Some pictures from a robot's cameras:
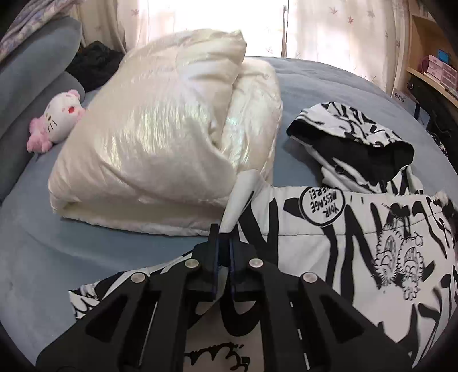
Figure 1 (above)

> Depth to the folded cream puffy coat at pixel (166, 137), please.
0.117 metres.
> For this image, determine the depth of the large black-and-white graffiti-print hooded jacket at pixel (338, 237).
0.149 metres.
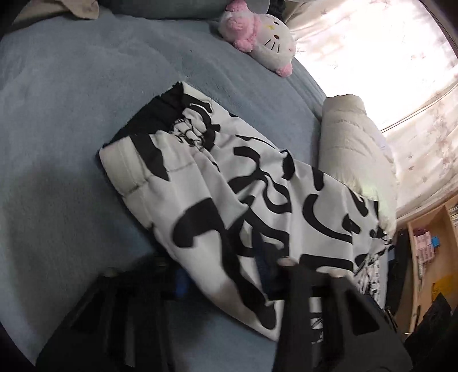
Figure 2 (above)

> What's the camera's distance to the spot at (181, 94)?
0.148 metres.
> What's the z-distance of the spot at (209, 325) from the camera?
0.104 metres.
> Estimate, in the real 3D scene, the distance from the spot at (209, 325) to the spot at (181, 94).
0.202 metres.
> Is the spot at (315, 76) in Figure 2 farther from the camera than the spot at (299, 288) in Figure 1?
Yes.
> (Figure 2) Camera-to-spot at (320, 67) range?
1.025 metres.
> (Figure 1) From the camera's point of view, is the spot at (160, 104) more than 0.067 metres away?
Yes.
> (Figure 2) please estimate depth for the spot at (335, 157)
0.284 metres.
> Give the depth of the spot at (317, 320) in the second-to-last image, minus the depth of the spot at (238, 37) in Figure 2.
-0.280 metres.
